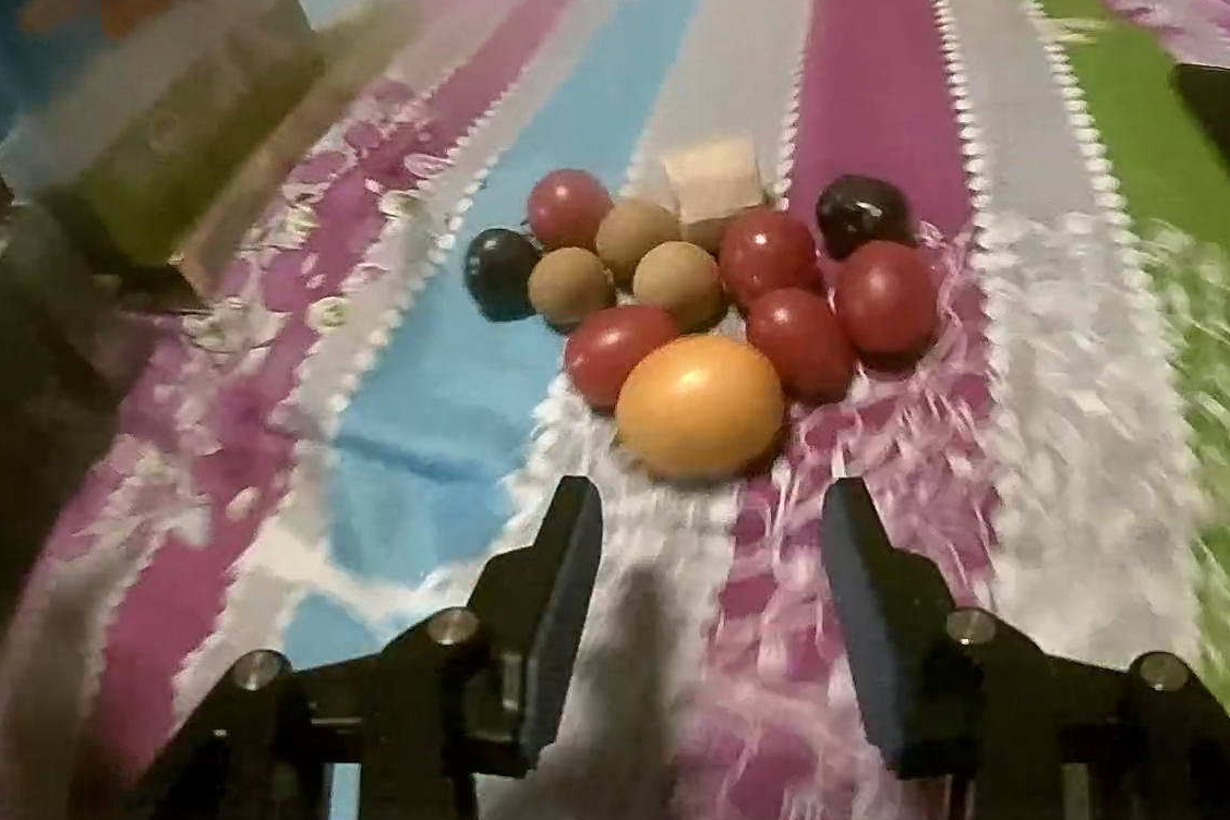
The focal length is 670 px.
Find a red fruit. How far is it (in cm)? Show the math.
Position in the image: (794, 328)
Endpoints: (764, 294), (845, 390)
Span in the image = √((845 - 764)² + (390 - 294)²) = 126 px
Real span ≈ 3.1 cm
Depth = focal length · real span / span in the image = 670 · 3.1 / 126 = 16.5 cm
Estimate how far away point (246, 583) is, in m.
0.157
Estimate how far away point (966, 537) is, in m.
0.136
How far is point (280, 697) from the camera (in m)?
0.061
